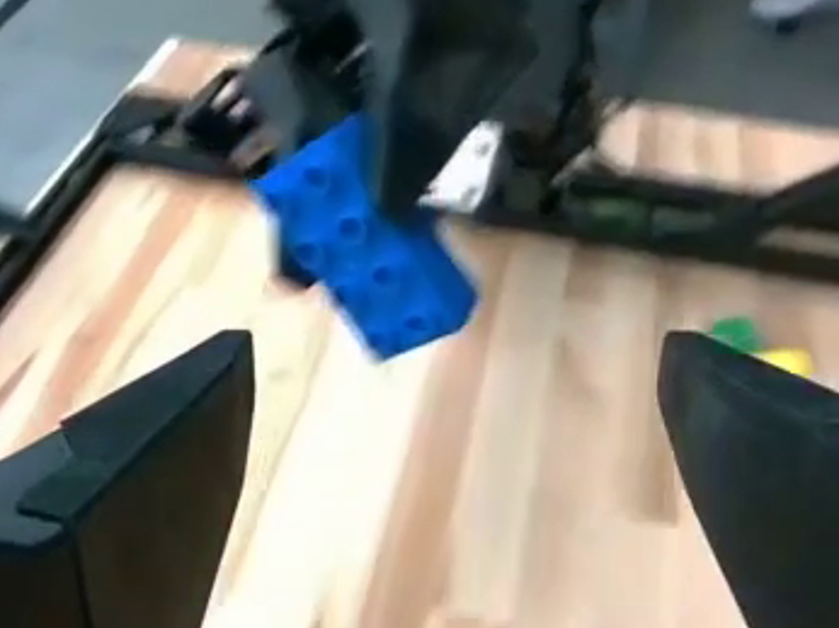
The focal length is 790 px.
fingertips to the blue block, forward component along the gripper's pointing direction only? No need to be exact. Approximately 100 millimeters
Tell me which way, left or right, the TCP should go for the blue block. Left
